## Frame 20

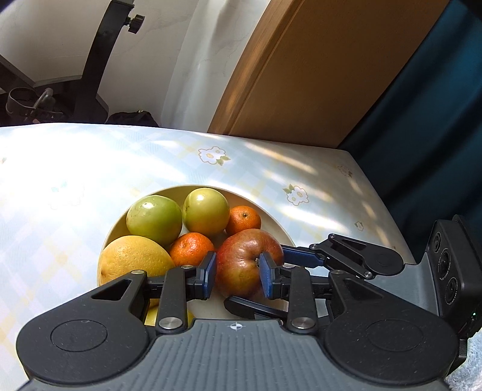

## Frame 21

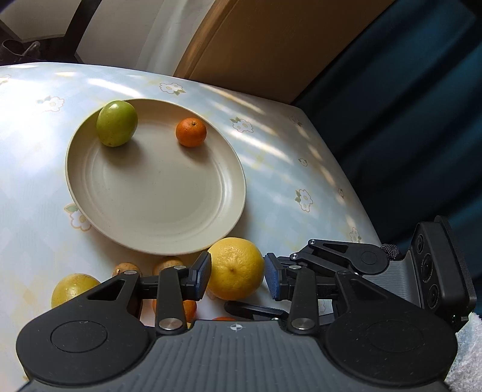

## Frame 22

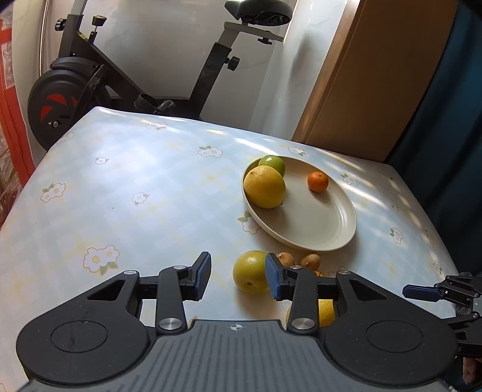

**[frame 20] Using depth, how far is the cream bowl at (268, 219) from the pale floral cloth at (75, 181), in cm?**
22.3cm

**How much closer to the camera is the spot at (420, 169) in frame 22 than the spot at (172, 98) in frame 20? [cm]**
23.1cm

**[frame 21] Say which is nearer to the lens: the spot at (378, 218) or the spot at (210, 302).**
the spot at (210, 302)

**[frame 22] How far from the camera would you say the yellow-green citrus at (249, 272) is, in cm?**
21.6cm

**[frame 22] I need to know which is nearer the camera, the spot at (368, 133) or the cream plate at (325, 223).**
the cream plate at (325, 223)

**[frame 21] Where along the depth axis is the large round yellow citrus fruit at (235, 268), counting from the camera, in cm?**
15.5cm

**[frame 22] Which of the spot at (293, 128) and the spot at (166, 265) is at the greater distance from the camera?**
the spot at (293, 128)

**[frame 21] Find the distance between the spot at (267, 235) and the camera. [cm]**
28.0cm

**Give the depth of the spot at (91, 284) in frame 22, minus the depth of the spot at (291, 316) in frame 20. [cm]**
13.1cm

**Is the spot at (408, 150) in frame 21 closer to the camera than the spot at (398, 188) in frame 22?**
yes

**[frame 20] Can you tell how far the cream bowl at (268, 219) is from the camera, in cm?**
24.7cm

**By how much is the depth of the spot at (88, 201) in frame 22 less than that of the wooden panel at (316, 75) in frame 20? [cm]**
5.5cm

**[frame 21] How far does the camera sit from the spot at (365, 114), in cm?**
49.5cm

